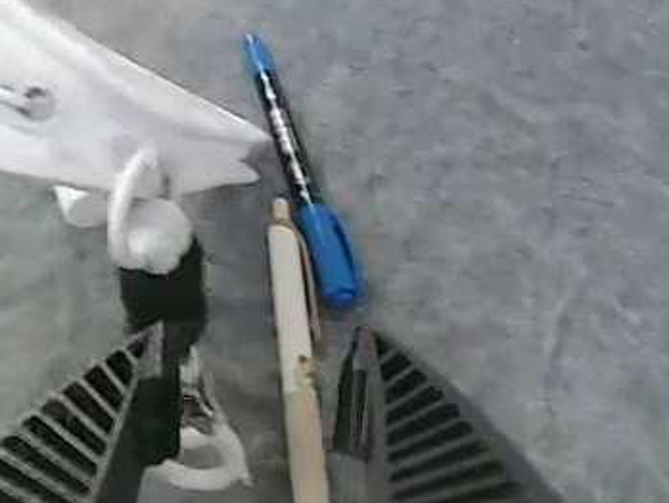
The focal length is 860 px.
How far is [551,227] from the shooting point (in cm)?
35.6

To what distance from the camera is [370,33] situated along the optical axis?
415 mm

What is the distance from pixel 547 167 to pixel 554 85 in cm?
4.9

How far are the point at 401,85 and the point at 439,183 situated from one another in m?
0.06

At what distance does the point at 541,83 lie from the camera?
15.69 inches

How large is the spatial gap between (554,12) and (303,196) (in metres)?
0.17

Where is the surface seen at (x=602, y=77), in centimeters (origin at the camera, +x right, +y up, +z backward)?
(12.1, 7.9, -40.2)

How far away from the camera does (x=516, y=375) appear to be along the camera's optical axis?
32.1cm

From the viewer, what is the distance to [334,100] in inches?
15.43

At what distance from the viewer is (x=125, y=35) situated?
1.361ft

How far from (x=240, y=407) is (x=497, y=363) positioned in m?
0.09

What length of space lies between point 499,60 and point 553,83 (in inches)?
1.04

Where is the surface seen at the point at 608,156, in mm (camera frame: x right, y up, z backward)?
(115, 41, -376)

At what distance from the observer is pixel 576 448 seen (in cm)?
30.7

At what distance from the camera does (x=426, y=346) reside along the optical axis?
1.069 feet

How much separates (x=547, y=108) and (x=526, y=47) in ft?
0.13

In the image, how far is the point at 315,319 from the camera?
0.32 m

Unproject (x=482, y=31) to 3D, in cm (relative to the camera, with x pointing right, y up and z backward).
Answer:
(7.1, 10.6, -41.7)
